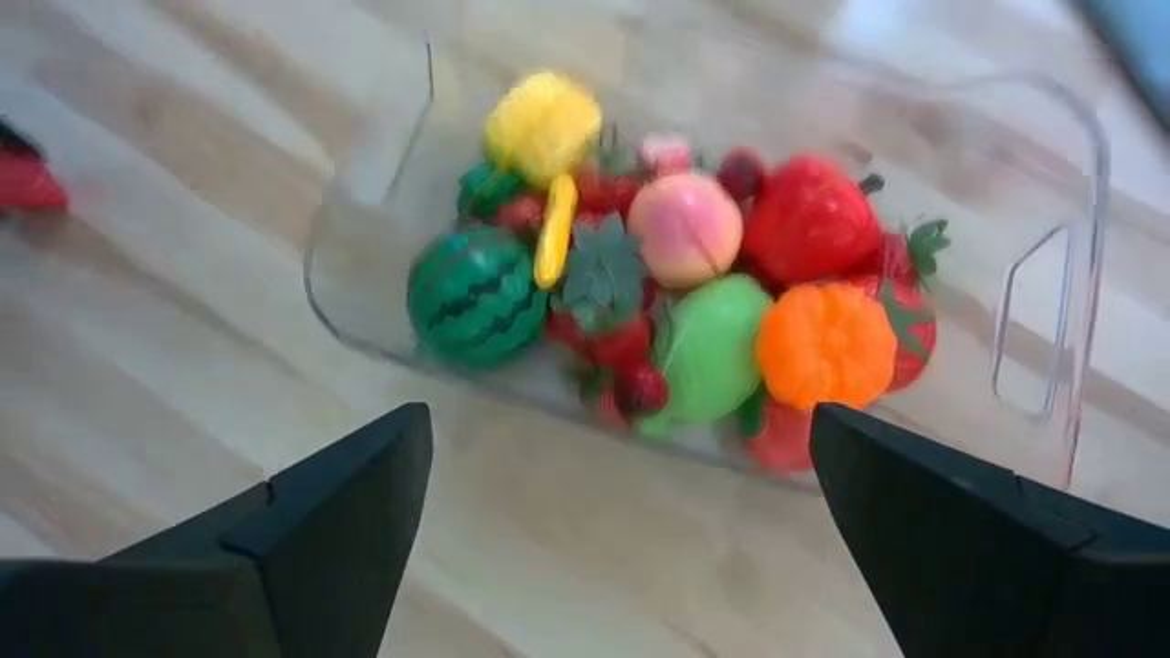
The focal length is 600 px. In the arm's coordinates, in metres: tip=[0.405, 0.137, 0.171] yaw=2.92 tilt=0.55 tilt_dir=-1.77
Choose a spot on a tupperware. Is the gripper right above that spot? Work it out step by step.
Tupperware: pixel (1079, 220)
Where the gripper would land: (609, 437)
Gap right in the image ≈ 0.256 m
Gap up in the image ≈ 0.116 m
Image right, in the arm's axes = (cos(yaw), sin(yaw)) = (cos(2.92), sin(2.92)) = (-0.976, 0.220)
Image up, in the arm's axes = (-sin(yaw), cos(yaw)) = (-0.220, -0.976)
Move = gap right × image right + gap up × image up = 0.256 × (-0.976, 0.220) + 0.116 × (-0.220, -0.976) = (-0.275, -0.057) m
New position = tip + move = (0.405, 0.137) + (-0.275, -0.057) = (0.130, 0.080) m
Length of the move = √((-0.275)² + (-0.057)²) = 0.281 m
Lined up (within 0.02 m)? 0.281 ≥ 0.02, so no
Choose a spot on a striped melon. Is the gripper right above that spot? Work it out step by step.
Striped melon: pixel (476, 297)
Where the gripper would land: (609, 437)
Gap right in the image ≈ -0.055 m
Gap up in the image ≈ 0.054 m
Image right, in the arm's axes = (cos(yaw), sin(yaw)) = (cos(2.92), sin(2.92)) = (-0.976, 0.220)
Image up, in the arm's axes = (-sin(yaw), cos(yaw)) = (-0.220, -0.976)
Move = gap right × image right + gap up × image up = -0.055 × (-0.976, 0.220) + 0.054 × (-0.220, -0.976) = (0.042, -0.065) m
New position = tip + move = (0.405, 0.137) + (0.042, -0.065) = (0.447, 0.072) m
Length of the move = √(0.042² + (-0.065)²) = 0.077 m
Lined up (within 0.02 m)? 0.077 ≥ 0.02, so no
